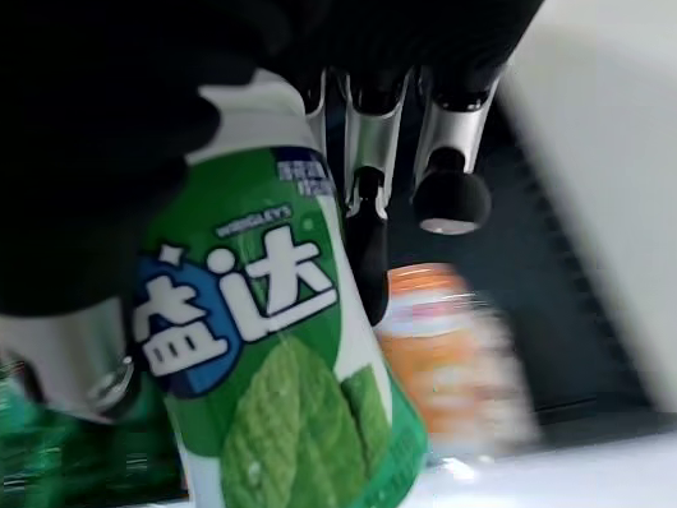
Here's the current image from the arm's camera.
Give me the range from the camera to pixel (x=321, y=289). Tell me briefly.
Relative to the camera, pixel (x=321, y=289) sits at a depth of 3.1 in.

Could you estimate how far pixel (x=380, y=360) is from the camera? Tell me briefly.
Pixel (x=380, y=360) lies at roughly 3.3 in from the camera.

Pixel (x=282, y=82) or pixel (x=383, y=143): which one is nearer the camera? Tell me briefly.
In the comparison between pixel (x=282, y=82) and pixel (x=383, y=143), the closer to the camera is pixel (x=282, y=82).

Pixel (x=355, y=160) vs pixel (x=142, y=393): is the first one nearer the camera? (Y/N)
N.

